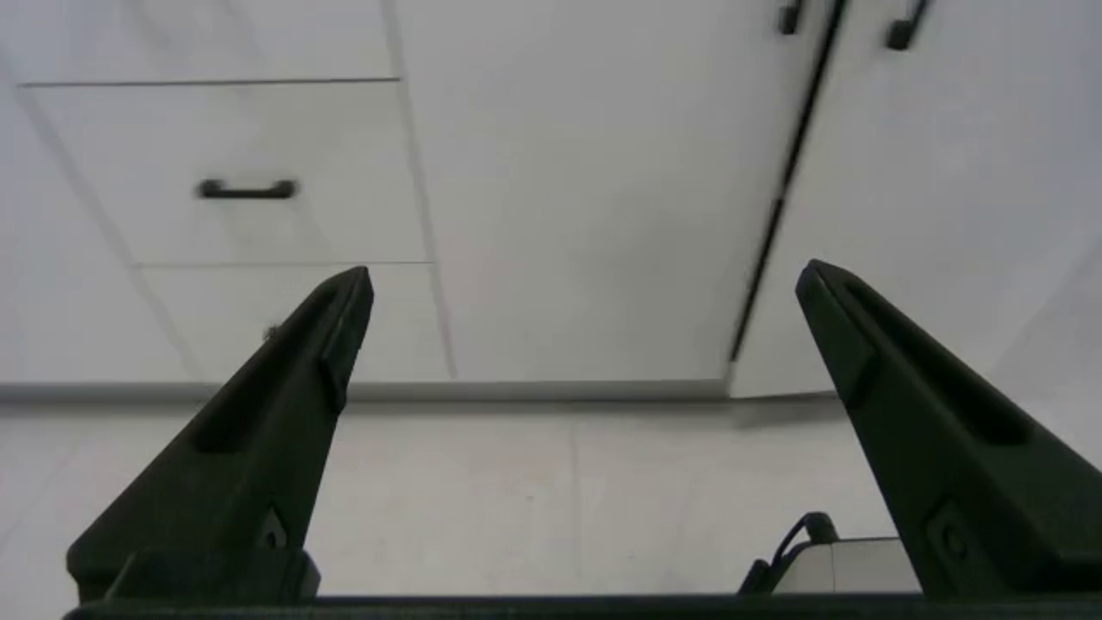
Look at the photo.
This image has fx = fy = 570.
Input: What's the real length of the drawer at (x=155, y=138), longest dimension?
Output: 0.365 m
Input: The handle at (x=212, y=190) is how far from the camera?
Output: 0.602 m
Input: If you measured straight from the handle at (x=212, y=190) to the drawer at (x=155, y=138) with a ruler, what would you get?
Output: 0.071 m
